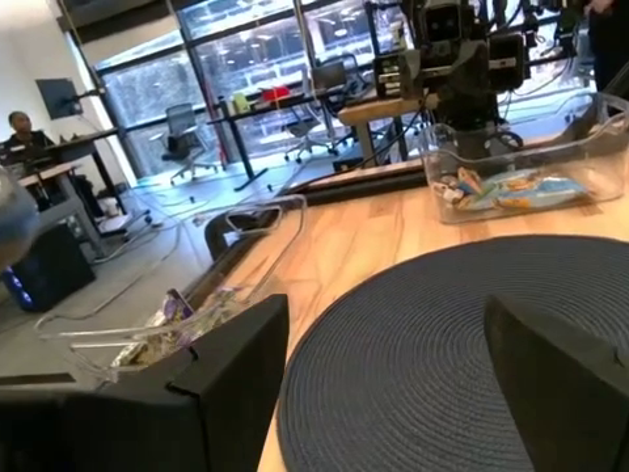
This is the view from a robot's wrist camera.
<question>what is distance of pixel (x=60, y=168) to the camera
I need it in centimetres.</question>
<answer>roughly 345 centimetres</answer>
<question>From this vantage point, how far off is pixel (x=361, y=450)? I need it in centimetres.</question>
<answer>roughly 28 centimetres</answer>
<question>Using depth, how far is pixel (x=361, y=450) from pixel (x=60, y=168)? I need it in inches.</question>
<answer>roughly 150 inches</answer>
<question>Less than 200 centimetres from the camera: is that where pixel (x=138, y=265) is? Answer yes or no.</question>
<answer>no</answer>
